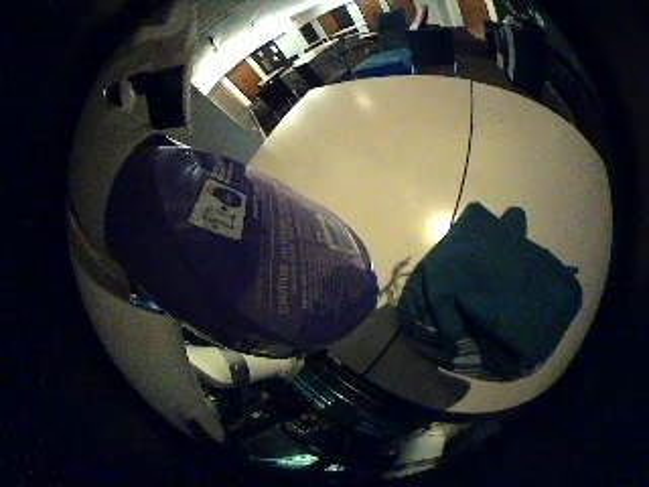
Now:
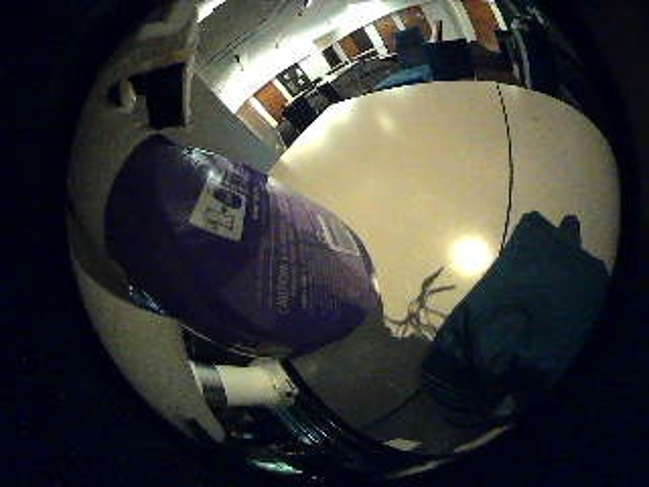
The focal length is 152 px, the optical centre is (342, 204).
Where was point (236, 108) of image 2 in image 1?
[207, 90]
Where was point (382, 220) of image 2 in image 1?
[361, 202]
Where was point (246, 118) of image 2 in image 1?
[219, 100]
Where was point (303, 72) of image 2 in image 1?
[278, 49]
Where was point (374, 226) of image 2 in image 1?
[355, 207]
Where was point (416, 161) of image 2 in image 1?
[389, 154]
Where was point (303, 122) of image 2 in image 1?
[278, 103]
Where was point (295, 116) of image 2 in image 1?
[270, 97]
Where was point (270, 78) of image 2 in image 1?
[244, 56]
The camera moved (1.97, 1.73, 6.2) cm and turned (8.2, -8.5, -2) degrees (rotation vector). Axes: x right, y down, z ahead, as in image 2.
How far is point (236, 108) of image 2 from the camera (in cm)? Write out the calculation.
Same point in image 1: (207, 90)
Lens distortion: too large to triangulate
Depth by eye: about 355.3 cm
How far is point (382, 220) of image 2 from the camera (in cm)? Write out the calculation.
Same point in image 1: (361, 202)
Lens distortion: small
With the camera's turn undone = (361, 202) rotated by (-8.2, 8.5, 2) degrees = (384, 225)
Disparity in y = 225 - 220 = 5 px, too small to triangulate
Depth by eye: about 23.3 cm
